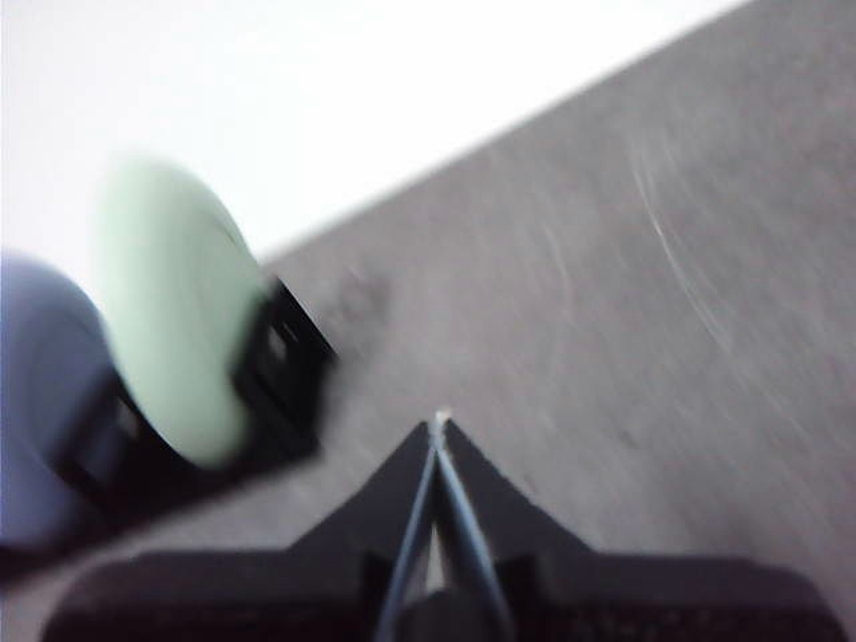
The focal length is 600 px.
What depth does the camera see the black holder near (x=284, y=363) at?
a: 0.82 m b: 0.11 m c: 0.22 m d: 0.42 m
d: 0.42 m

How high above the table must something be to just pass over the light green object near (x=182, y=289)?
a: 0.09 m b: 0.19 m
b: 0.19 m

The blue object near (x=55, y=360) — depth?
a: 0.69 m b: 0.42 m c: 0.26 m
b: 0.42 m

